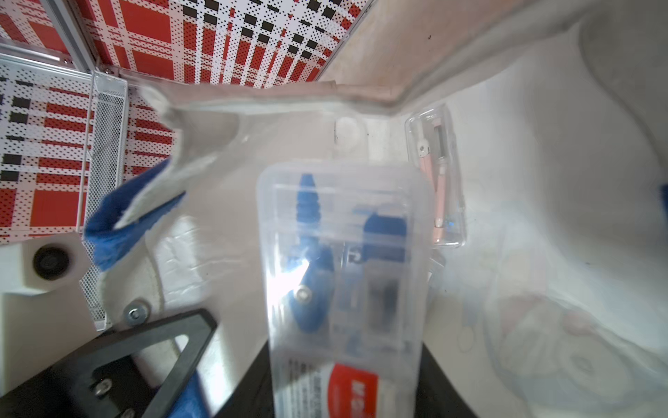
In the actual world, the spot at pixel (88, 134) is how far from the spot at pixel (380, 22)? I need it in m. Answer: Approximately 0.621m
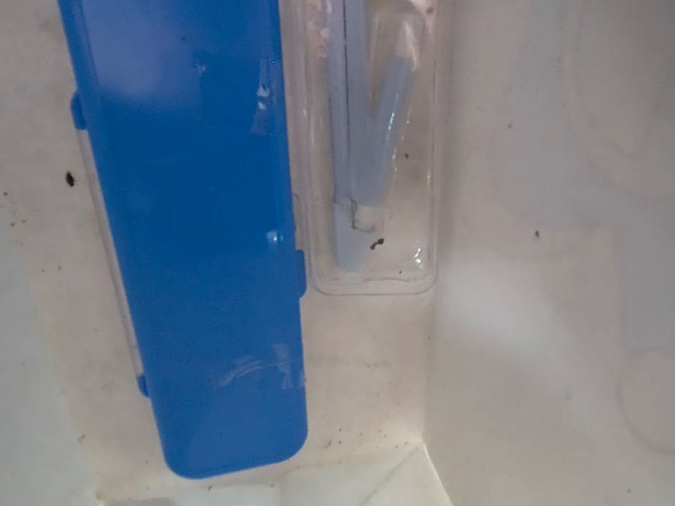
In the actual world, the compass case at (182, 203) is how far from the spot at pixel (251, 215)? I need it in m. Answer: Approximately 0.022m
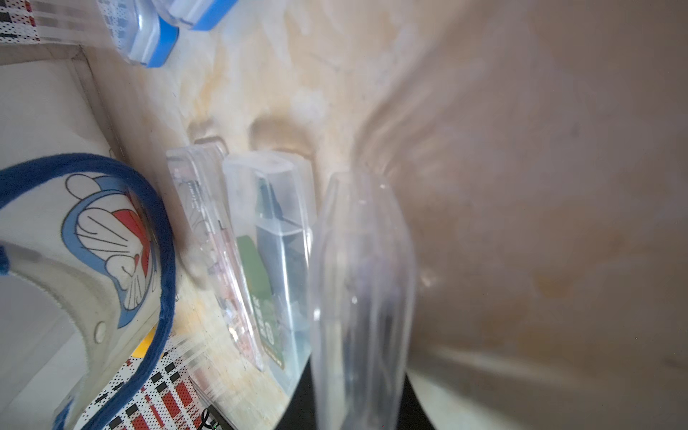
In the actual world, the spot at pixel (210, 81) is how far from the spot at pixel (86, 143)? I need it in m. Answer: Approximately 0.210m
